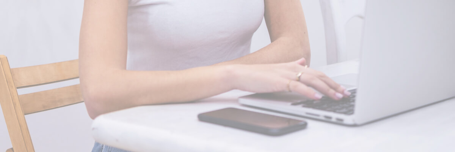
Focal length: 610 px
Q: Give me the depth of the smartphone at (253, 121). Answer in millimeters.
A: 724mm.
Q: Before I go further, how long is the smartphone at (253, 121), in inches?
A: 5.1in.
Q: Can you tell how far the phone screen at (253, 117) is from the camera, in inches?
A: 29.3in.
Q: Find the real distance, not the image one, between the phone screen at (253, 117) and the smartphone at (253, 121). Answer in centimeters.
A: 2.1cm.
